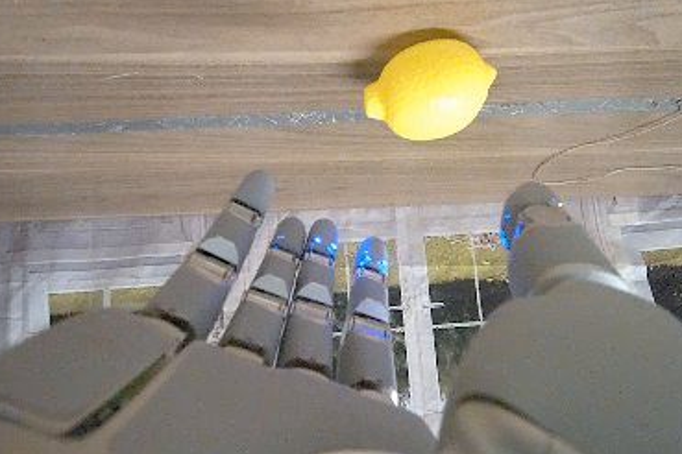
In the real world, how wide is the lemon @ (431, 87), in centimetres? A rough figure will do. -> Somewhere near 7 cm.
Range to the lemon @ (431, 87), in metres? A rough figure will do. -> Roughly 0.26 m from the viewpoint.
